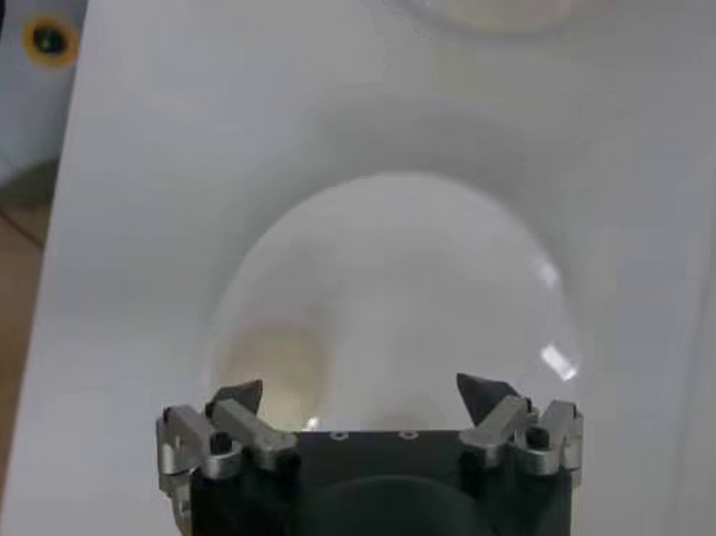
Depth estimate for the spot at pixel <524, 463>, please. Give it in millimetres. No need to be exact.

In camera coordinates, the spot at pixel <524, 463> has a depth of 150 millimetres.

What depth does the camera see the spot at pixel <264, 385> at, in millimetres? No need to be exact.

The distance from the camera to the spot at pixel <264, 385> comes out to 374 millimetres.

Say whether the spot at pixel <563, 254> sits closer to the lens than the spot at pixel <64, 198> does.

No

Which sits in front relative to the camera, the spot at pixel <164, 144> or the spot at pixel <595, 159>?

Weighing the spot at pixel <164, 144> against the spot at pixel <595, 159> for camera distance, the nearer is the spot at pixel <164, 144>.

What's the camera's distance to the spot at pixel <602, 440>, in millimetres? No need to be exact.

From the viewpoint of this photo, the spot at pixel <602, 440> is 479 millimetres away.

how far away is the spot at pixel <563, 254> from the spot at pixel <595, 159>
Give it in millimetres. No need to be exact.

The estimated distance from the spot at pixel <563, 254> to the spot at pixel <595, 159> is 96 millimetres.

I'm wondering how far the spot at pixel <602, 440> is from the spot at pixel <264, 385>. Give it in millimetres. No need to be exact.

Measured point to point, the spot at pixel <264, 385> and the spot at pixel <602, 440> are 340 millimetres apart.

